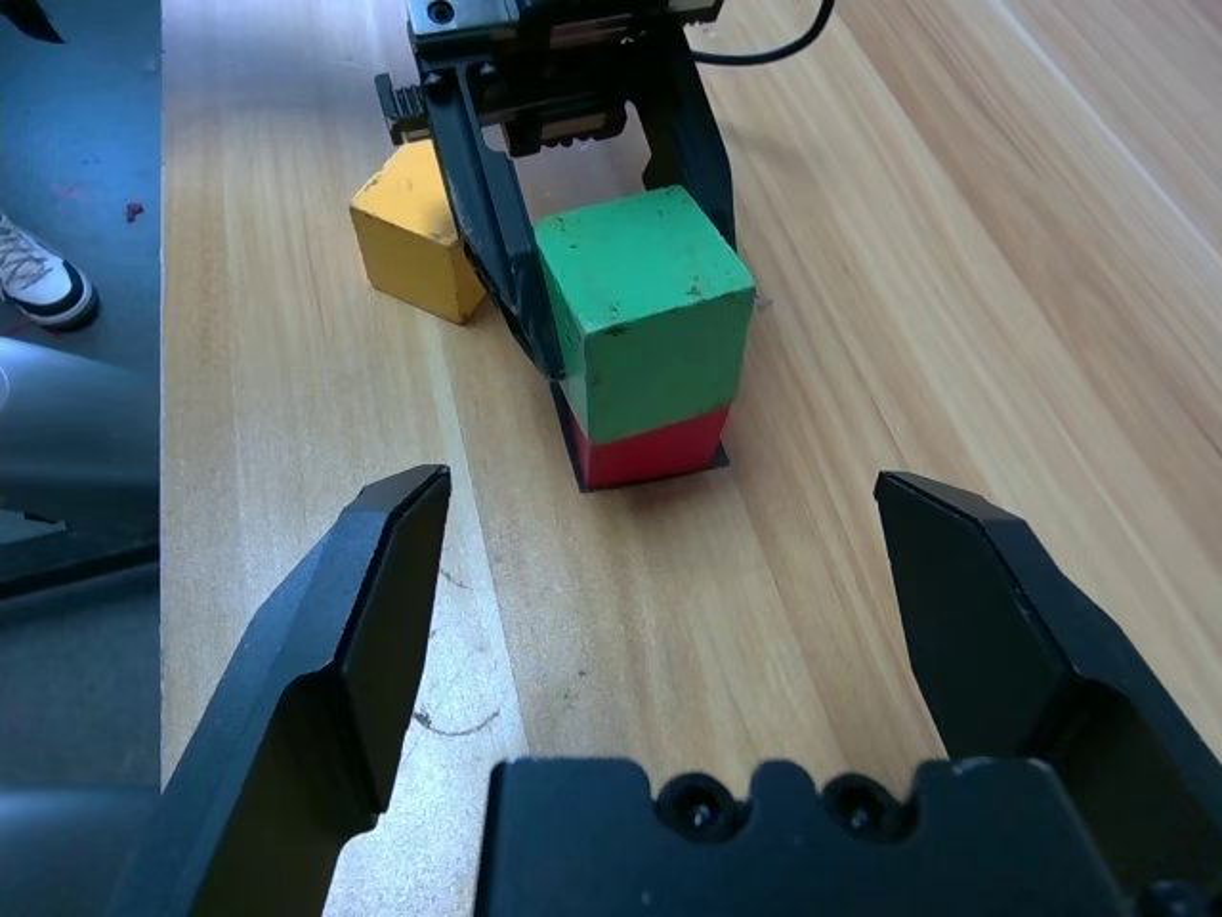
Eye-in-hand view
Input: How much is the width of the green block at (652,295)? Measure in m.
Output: 0.044
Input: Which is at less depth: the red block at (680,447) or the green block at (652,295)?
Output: green block
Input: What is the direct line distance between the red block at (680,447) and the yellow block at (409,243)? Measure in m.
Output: 0.106
